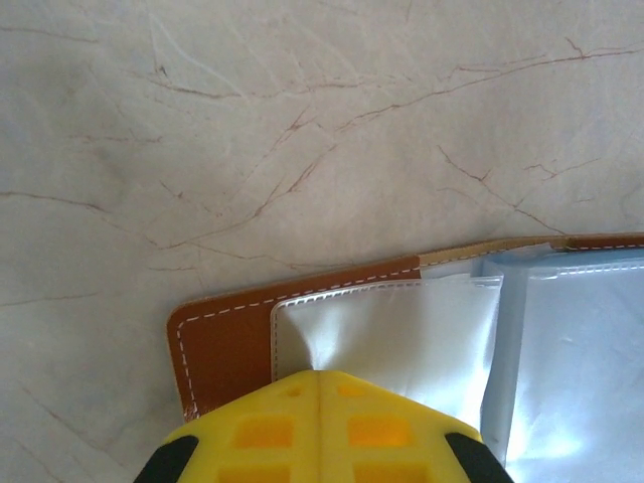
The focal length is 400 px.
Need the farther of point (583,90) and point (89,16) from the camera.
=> point (583,90)
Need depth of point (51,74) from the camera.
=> 6.1 cm
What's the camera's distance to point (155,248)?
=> 7.5 cm
